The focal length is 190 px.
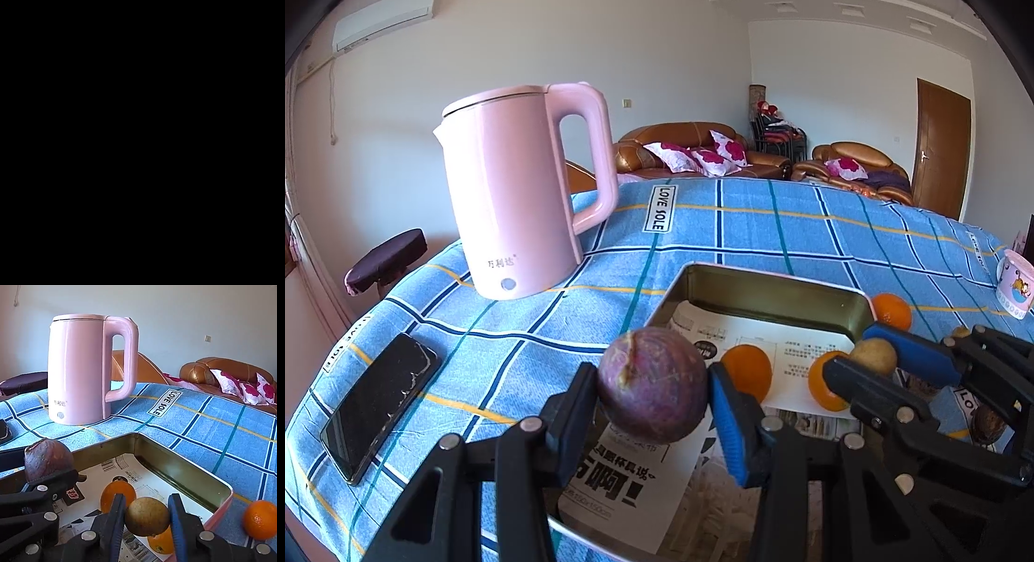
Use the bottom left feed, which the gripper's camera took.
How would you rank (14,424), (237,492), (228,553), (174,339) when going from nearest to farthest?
1. (228,553)
2. (237,492)
3. (14,424)
4. (174,339)

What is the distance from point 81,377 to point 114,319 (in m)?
0.12

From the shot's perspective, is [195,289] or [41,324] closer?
[41,324]

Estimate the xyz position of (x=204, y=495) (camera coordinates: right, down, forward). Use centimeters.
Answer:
(7.2, 7.7, 18.8)

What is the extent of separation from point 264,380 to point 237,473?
304.4 cm

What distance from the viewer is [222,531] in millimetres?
160

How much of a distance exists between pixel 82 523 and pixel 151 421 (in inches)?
9.72

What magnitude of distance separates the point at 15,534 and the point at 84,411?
0.999 feet

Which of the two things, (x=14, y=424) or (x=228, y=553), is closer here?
(x=228, y=553)

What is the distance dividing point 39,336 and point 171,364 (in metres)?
1.68

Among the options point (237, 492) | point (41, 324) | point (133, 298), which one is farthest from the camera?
point (133, 298)

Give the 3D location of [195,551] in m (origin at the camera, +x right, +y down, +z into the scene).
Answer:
(0.023, 0.051, 0.061)

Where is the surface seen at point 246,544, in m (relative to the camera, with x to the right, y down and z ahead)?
(0.110, 0.119, 0.142)

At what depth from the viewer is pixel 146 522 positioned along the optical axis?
94 millimetres

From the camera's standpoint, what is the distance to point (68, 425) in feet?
1.16

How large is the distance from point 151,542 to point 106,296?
2375mm

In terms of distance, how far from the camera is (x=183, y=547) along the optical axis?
6.5 centimetres

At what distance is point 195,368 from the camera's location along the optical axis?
2304 mm

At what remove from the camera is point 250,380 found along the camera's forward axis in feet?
8.26

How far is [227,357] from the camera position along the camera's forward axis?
2655 millimetres

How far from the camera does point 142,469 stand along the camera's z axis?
247mm

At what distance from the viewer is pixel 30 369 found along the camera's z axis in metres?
1.90

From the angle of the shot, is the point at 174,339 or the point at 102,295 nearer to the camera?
the point at 102,295
